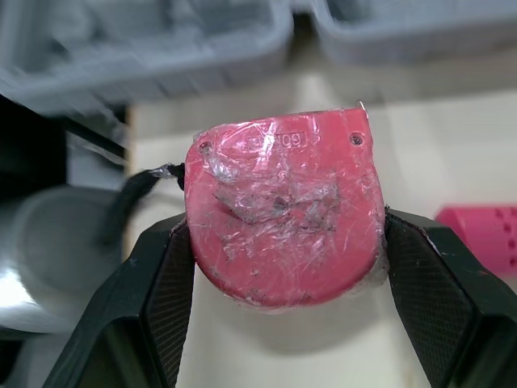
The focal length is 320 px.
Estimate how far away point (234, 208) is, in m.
0.089
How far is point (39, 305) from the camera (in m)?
0.169
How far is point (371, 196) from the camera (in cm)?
8.9
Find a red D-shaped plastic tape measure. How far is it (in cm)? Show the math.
Location: (286, 206)
Opposite edges: (189, 225), (381, 198)
Span in pixels = √((381 - 189)² + (225 - 198)²) = 194 px
True span ≈ 5.5 cm
Distance = focal length · true span / span in pixels = 320 · 5.5 / 194 = 9.1 cm
